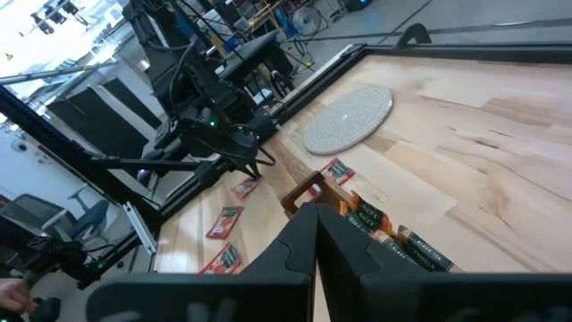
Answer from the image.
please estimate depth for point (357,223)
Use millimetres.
Around 290mm.

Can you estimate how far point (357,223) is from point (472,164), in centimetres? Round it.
Estimated: 16cm.

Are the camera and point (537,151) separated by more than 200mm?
Yes

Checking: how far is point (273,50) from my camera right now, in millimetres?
Estimated at 1171mm.

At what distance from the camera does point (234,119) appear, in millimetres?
Estimated at 729mm.

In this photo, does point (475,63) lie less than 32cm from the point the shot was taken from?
No

